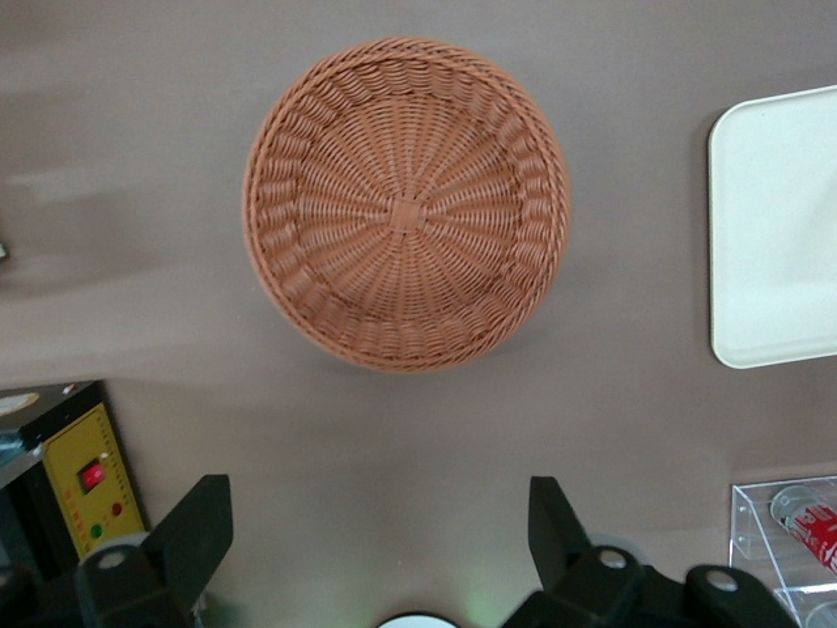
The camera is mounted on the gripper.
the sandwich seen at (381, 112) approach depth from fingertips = Not in this picture
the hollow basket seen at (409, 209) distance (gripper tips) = 0.366 metres
